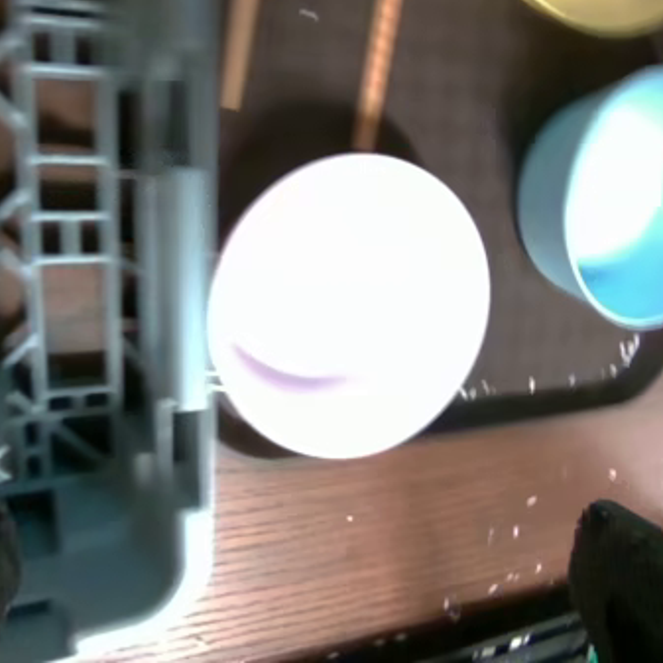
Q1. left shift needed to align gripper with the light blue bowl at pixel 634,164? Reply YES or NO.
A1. NO

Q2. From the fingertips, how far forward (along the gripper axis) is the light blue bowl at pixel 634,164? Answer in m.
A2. 0.273 m more.

